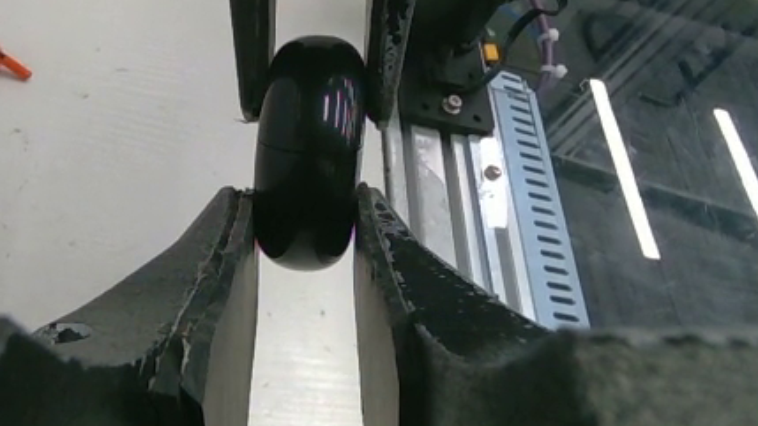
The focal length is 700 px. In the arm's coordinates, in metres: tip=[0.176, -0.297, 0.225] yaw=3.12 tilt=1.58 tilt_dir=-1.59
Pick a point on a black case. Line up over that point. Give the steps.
Black case: pixel (310, 131)
Spot straight below the gripper: (305, 203)
Error right in the picture ≈ -0.007 m
Error up in the picture ≈ -0.001 m
Picture right, in the arm's axes = (cos(yaw), sin(yaw)) = (cos(3.12), sin(3.12)) = (-1.000, 0.022)
Picture up, in the arm's axes = (-sin(yaw), cos(yaw)) = (-0.022, -1.000)
Move = error right * picture right + error up * picture up = -0.007 * (-1.000, 0.022) + (-0.001) * (-0.022, -1.000) = (0.007, 0.001) m
Goal = tip + move = (0.176, -0.297) + (0.007, 0.001) = (0.183, -0.296) m
Distance to move = sqrt(0.007^2 + 0.001^2) = 0.007 m
Lined up before moving (within 0.02 m)? 0.007 < 0.02, so yes
